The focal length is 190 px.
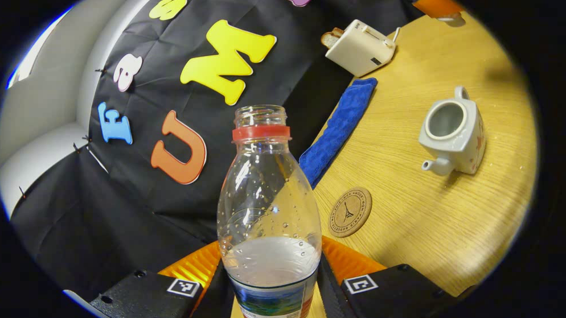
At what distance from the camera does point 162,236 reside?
59.0cm

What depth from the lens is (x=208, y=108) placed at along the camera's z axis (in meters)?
0.594

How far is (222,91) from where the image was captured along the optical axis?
1.870 ft

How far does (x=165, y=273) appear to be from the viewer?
0.221 feet

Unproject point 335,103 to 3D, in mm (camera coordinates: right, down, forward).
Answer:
(192, -228, 603)

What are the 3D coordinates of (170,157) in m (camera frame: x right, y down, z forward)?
(-0.472, -0.009, 0.653)

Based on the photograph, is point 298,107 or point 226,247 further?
point 298,107

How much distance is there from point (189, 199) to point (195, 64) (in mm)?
626

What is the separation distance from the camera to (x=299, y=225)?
90 millimetres

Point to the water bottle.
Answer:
[270,221]

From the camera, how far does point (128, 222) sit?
54.1cm

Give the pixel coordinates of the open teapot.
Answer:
(451, 133)

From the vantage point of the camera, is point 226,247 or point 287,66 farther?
point 287,66

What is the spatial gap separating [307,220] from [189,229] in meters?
0.809

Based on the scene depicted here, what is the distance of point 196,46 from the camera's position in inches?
20.16

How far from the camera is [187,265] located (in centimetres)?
8.1

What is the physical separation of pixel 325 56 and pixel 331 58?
0.023 m

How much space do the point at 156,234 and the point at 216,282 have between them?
0.787 m

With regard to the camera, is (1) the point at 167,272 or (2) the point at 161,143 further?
(2) the point at 161,143

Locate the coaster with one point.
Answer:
(349, 212)
